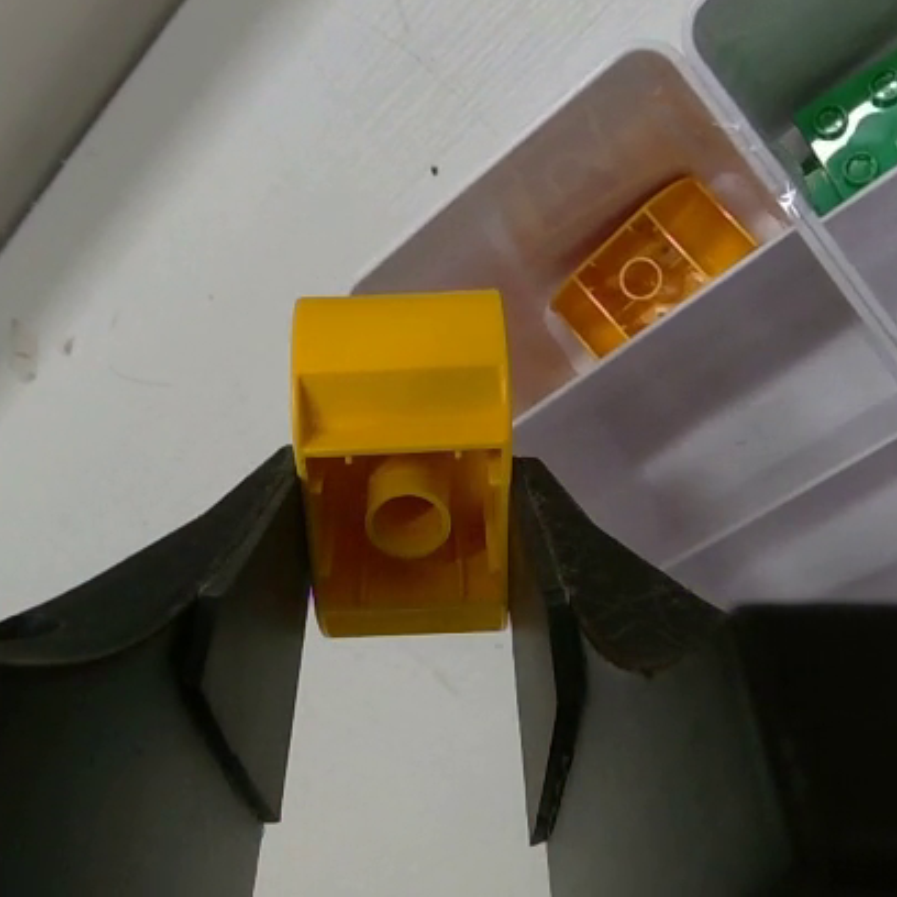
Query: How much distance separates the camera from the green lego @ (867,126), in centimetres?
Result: 24
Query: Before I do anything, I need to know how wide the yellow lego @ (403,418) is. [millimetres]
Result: 32
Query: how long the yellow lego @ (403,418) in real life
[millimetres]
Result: 55
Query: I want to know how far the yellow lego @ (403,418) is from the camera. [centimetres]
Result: 13
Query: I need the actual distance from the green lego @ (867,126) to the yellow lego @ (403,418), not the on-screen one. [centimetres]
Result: 18
